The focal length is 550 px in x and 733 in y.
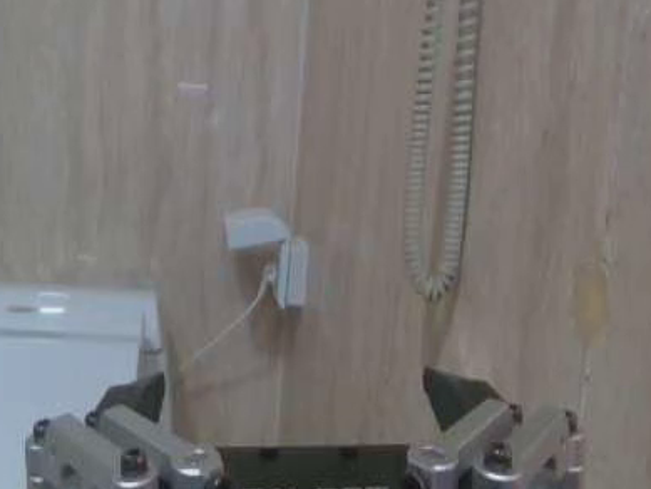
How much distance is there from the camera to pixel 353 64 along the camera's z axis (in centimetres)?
70.5

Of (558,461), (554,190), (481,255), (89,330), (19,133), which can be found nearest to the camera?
(558,461)

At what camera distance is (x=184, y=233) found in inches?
35.49

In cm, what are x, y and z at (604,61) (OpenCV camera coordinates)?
(14.9, -7.4, 30.1)

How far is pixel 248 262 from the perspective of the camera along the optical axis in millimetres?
941

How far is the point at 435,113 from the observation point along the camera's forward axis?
1.471 feet

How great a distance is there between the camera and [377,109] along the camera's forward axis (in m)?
0.621

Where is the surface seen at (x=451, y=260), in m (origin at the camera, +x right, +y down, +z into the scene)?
(0.094, 0.009, 0.425)

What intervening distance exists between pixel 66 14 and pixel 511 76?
0.716 metres

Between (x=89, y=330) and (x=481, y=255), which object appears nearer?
(x=481, y=255)

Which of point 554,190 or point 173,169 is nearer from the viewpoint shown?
point 554,190

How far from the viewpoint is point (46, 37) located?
2.655 ft

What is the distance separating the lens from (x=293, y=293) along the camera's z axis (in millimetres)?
880

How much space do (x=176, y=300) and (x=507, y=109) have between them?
0.664 m

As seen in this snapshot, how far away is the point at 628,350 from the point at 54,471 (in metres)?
0.261

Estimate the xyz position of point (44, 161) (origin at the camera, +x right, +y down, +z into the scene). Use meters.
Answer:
(-0.454, -0.100, 0.829)

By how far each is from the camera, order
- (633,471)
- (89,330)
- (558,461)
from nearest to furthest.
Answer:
(558,461) < (633,471) < (89,330)

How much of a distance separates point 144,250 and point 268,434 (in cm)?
33.2

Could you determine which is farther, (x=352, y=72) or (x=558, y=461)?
(x=352, y=72)

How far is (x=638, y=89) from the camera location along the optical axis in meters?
0.281

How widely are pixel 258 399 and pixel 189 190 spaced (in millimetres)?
304

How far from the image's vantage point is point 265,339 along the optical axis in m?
0.961

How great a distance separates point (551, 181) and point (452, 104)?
0.359 feet
